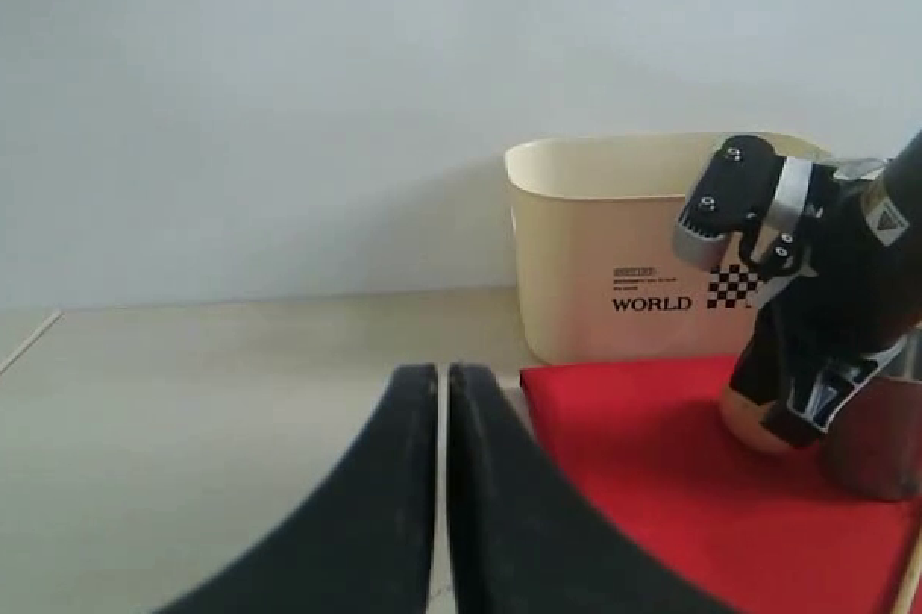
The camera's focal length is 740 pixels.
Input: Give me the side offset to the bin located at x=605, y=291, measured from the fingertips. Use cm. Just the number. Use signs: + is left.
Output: -11.8
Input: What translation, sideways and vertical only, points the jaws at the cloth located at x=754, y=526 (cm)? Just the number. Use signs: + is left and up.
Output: [-16.2, -21.5]
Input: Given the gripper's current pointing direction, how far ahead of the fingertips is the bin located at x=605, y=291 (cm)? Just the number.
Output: 38.6
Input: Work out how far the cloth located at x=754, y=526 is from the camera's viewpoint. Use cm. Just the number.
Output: 39.2
